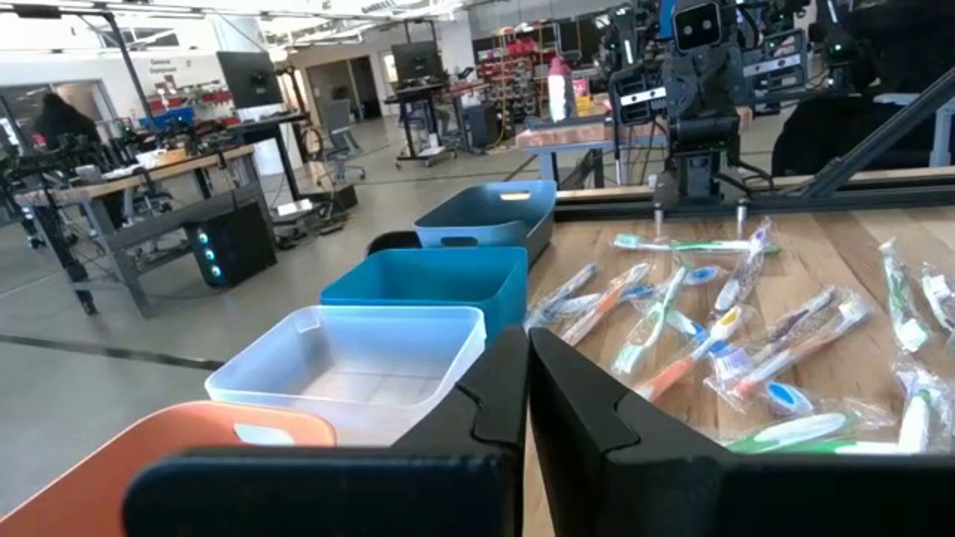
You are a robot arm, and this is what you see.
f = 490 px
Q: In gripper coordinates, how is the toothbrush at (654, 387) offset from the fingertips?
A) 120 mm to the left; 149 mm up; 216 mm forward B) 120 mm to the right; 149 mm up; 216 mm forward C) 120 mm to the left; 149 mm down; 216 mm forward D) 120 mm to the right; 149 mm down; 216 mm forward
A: D) 120 mm to the right; 149 mm down; 216 mm forward
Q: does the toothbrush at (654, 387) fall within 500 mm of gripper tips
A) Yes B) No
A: A) Yes
